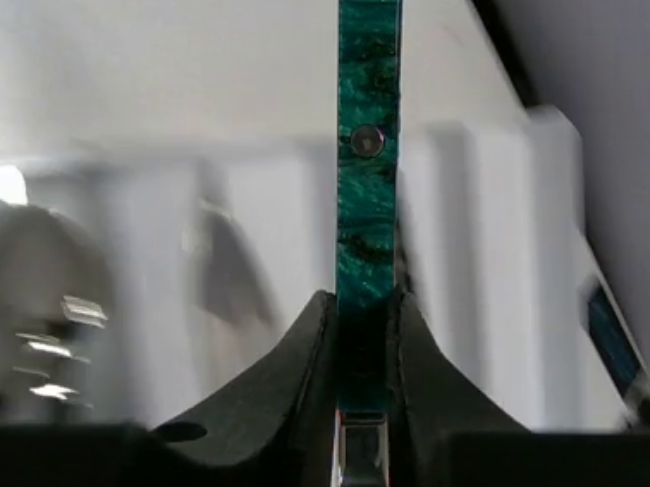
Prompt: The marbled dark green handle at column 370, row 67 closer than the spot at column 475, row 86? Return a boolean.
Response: True

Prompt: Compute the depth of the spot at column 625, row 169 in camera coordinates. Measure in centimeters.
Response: The distance from the camera to the spot at column 625, row 169 is 40.8 cm.

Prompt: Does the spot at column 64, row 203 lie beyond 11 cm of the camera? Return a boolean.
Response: True

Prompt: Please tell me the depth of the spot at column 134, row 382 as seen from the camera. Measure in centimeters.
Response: Measured from the camera, the spot at column 134, row 382 is 28.7 cm away.

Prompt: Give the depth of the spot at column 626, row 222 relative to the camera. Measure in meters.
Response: Seen from the camera, the spot at column 626, row 222 lies at a depth of 0.437 m.

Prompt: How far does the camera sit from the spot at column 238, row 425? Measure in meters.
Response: Looking through the camera, the spot at column 238, row 425 is about 0.077 m away.

